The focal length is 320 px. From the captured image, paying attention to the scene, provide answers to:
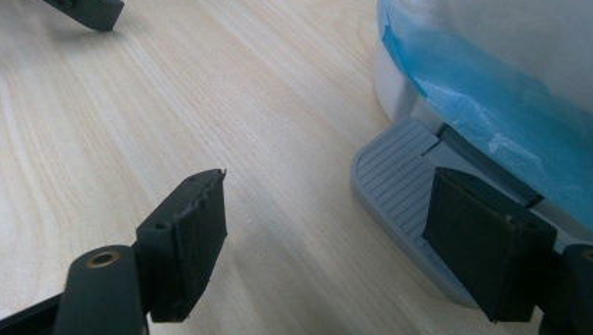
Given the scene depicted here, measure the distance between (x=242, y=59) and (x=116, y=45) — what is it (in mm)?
71

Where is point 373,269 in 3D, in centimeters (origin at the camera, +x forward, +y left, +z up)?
(11.2, -2.8, -3.6)

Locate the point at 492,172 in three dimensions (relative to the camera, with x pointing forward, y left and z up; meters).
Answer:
(0.110, -0.069, -0.002)

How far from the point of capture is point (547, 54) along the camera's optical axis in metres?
0.069

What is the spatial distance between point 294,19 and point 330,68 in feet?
0.154

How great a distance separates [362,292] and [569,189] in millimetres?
67

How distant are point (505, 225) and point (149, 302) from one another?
0.076 meters

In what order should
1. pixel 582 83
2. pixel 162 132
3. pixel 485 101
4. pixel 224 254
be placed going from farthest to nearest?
pixel 162 132 → pixel 224 254 → pixel 485 101 → pixel 582 83

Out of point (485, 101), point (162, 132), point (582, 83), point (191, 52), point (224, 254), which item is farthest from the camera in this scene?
point (191, 52)

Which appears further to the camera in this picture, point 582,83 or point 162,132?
point 162,132

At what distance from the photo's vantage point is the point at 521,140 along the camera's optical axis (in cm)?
8.9

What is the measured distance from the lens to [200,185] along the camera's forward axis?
82mm

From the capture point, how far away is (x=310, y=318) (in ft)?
0.340

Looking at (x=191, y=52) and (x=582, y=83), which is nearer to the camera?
(x=582, y=83)

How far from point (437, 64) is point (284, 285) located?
88 mm

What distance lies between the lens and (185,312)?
2.72 inches

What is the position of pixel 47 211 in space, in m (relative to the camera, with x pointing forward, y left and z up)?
(0.121, 0.096, -0.017)

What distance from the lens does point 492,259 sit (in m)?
0.067

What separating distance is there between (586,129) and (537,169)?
0.018 metres

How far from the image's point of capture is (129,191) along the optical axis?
12.6 cm

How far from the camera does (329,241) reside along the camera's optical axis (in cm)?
11.7

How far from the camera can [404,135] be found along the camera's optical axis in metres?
0.123

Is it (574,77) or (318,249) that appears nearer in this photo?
(574,77)
